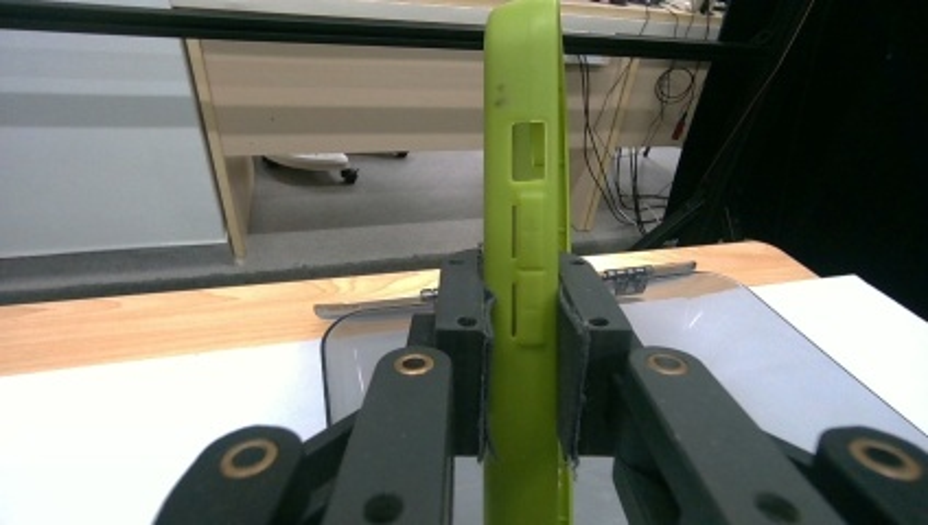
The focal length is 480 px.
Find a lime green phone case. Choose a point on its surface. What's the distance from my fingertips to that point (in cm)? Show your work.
Where the fingertips would meet: at (509, 289), depth ~ 11.2 cm
Lime green phone case: at (526, 473), depth ~ 9.3 cm
Forward = object depth - fingertip depth = 9.3 - 11.2 = -1.9 cm
Right of the fingertips ~ 0.2 cm
Down from the fingertips ~ 3.5 cm
Straight-line distance = sqrt(forward**2 + right**2 + down**2) = sqrt((-1.9)**2 + 0.2**2 + 3.5**2) = 4.0 cm
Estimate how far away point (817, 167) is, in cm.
127.3
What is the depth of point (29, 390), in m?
0.278
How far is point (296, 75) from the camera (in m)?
1.197
